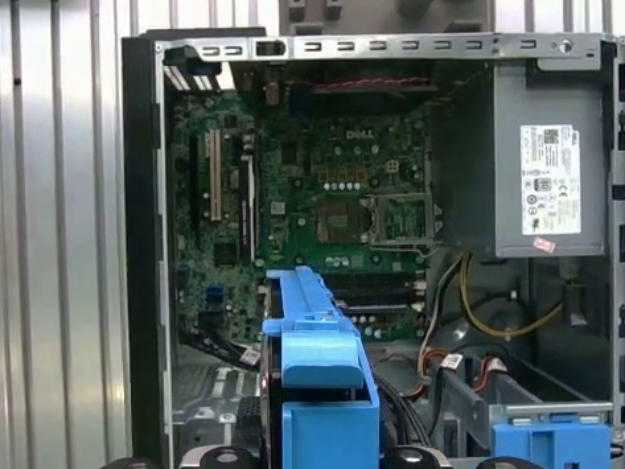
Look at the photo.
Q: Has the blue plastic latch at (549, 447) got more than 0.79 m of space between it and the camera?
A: no
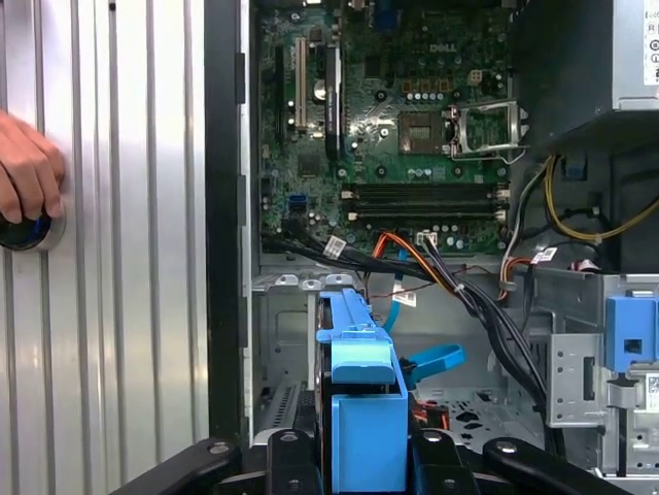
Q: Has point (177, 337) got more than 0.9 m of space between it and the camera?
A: no
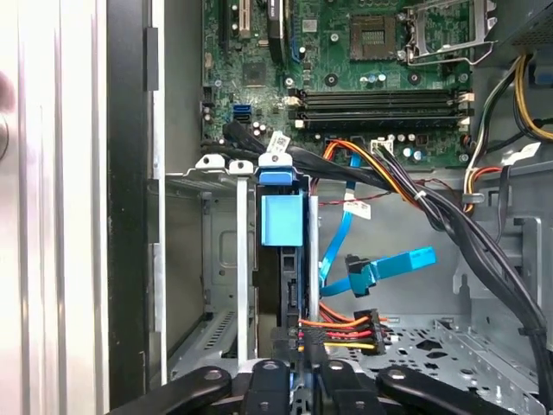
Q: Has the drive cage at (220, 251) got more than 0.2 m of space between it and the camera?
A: yes
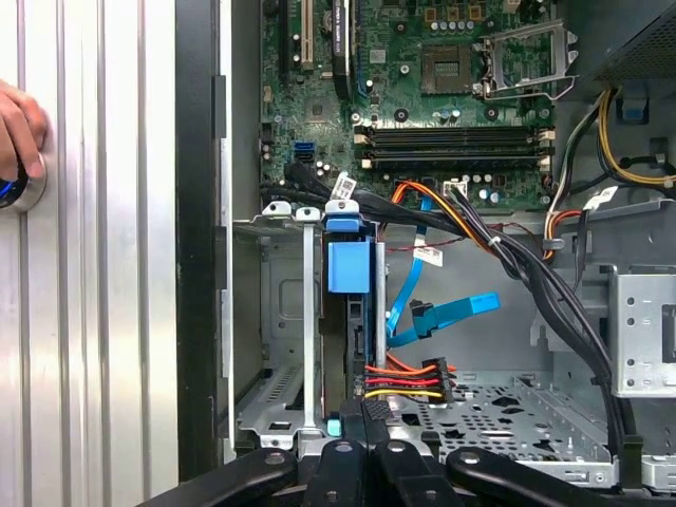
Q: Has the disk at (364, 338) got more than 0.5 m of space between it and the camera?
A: no
